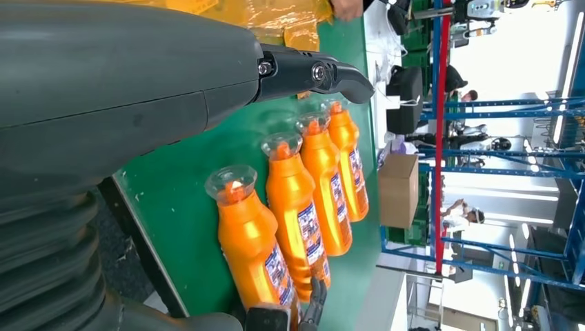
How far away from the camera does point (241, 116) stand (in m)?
0.429

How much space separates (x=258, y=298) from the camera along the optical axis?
40.0 centimetres
